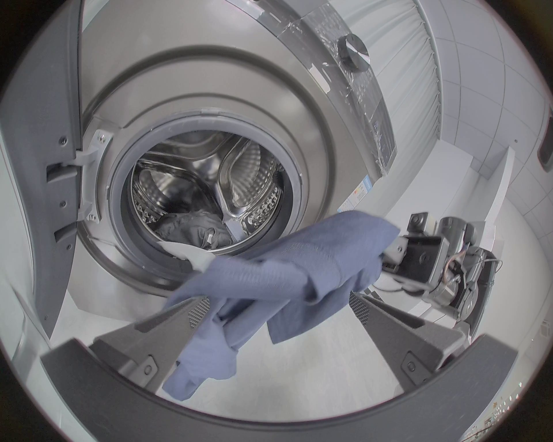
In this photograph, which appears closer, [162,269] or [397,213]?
[162,269]

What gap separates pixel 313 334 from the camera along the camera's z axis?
29.51 inches

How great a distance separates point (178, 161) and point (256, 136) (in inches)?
13.56

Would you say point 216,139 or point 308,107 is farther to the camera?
point 216,139

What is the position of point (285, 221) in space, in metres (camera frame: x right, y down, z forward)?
(0.017, 0.001, 0.303)

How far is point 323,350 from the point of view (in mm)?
676

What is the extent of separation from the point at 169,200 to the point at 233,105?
473 mm

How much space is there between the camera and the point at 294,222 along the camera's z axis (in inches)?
11.88

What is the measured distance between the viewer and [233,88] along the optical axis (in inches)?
5.05

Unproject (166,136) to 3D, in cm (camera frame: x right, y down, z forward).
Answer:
(-11.9, -9.1, 12.5)

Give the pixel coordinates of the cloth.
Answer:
(276, 276)

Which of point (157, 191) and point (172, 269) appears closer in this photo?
point (172, 269)

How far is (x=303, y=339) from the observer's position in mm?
682

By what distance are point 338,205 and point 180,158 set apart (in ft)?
1.48

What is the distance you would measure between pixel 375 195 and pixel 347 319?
1.32 meters

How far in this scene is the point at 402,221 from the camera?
1.88m

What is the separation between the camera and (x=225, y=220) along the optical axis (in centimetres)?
58.2

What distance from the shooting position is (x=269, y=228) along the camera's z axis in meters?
0.35
